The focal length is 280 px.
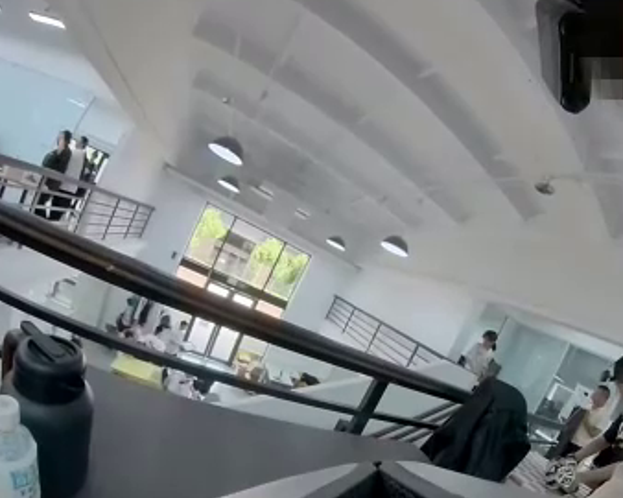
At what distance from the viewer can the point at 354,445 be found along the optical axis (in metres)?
0.721

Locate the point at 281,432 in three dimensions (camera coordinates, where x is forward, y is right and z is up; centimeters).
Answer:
(66.5, -10.6, -49.1)

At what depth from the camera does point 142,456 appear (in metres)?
0.403

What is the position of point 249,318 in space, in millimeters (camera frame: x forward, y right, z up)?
(776, -177, -187)

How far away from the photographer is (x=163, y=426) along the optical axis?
1.664 feet

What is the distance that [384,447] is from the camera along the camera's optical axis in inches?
30.16

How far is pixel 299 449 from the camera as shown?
615 mm

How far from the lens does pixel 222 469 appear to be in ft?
1.482

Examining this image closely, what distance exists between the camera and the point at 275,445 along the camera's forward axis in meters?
0.597

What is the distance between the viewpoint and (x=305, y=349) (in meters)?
0.822

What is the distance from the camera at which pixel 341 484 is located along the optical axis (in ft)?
0.223
